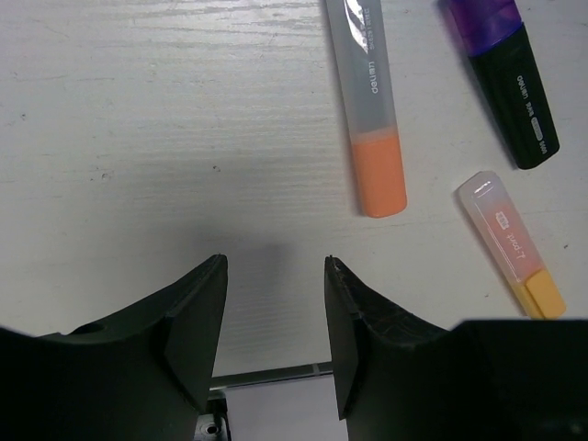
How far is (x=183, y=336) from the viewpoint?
93 mm

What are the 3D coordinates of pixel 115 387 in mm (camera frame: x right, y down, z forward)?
(-28, 26, 58)

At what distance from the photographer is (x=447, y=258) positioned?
0.224 metres

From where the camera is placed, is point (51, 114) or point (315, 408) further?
point (315, 408)

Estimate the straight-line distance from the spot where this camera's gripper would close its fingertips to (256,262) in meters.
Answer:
0.058

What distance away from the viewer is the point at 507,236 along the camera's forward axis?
20.8cm

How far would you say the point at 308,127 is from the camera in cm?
18.4

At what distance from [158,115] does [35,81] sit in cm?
5.4

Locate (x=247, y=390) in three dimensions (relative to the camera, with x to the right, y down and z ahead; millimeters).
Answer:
(-26, 109, 234)

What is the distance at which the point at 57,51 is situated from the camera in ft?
0.514

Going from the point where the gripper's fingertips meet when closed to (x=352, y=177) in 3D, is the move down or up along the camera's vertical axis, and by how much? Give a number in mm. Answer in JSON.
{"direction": "up", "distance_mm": 42}

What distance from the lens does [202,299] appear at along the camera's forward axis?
11.2 cm

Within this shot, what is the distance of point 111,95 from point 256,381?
0.187 metres

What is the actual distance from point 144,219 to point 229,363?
0.106 meters

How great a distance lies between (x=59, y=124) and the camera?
0.547ft

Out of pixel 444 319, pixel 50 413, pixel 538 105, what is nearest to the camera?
pixel 50 413

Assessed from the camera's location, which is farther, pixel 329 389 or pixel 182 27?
pixel 329 389

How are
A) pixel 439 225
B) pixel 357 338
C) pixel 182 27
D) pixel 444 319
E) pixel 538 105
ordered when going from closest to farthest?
1. pixel 357 338
2. pixel 182 27
3. pixel 538 105
4. pixel 439 225
5. pixel 444 319

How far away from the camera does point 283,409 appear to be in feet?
0.799

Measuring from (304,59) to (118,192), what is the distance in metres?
0.113

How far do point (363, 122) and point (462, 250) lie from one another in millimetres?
110

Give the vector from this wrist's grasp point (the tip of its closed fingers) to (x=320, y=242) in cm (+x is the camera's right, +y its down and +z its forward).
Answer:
(2.4, -0.6, 5.8)

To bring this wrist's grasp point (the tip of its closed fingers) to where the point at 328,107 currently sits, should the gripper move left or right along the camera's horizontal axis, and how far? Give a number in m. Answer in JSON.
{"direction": "right", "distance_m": 0.026}

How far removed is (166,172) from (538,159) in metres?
0.200

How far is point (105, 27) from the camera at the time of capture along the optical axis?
15.6 centimetres

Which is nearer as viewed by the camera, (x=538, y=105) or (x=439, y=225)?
(x=538, y=105)

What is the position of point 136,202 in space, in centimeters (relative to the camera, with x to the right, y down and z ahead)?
(-7.7, -1.1, 18.4)
